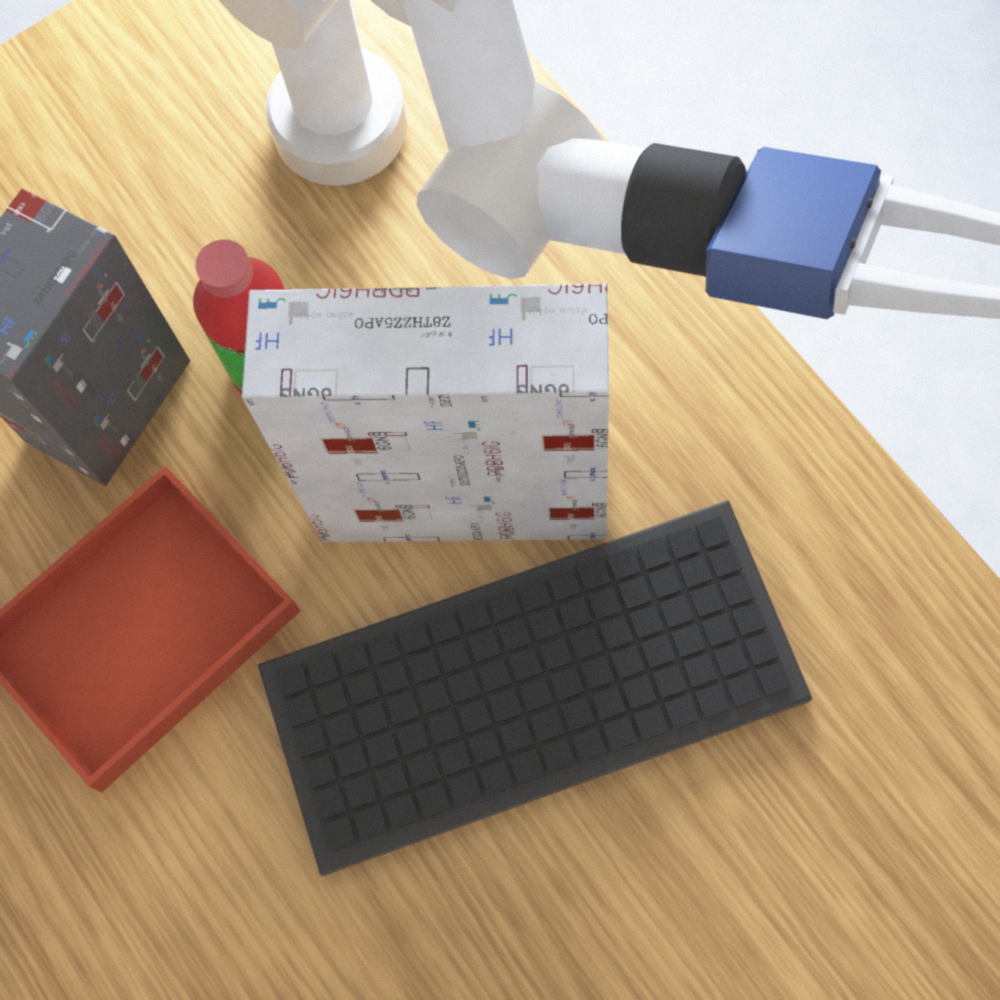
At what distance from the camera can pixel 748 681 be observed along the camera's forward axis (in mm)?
887

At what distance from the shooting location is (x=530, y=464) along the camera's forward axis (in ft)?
2.675

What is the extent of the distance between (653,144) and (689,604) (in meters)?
0.283

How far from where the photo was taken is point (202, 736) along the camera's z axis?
913 millimetres

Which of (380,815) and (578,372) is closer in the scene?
(578,372)

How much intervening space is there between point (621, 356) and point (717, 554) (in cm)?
15.0

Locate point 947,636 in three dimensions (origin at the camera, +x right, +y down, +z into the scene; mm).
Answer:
(265, 81, 906)

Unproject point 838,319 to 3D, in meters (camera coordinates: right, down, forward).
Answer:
(0.444, -0.237, 2.006)

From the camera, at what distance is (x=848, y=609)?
3.003 ft

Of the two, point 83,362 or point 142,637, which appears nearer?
point 83,362

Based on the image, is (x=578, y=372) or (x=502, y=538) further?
(x=502, y=538)

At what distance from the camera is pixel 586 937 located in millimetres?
862

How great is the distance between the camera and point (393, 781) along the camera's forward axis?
88.0 cm

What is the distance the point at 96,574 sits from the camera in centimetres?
94.7

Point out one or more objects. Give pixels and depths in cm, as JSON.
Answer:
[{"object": "tray", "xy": [135, 628], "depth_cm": 93.4}, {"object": "keyboard", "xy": [529, 686], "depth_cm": 89.4}]

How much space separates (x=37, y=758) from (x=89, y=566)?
0.396 ft

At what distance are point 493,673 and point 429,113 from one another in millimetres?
398

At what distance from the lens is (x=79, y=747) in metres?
0.912
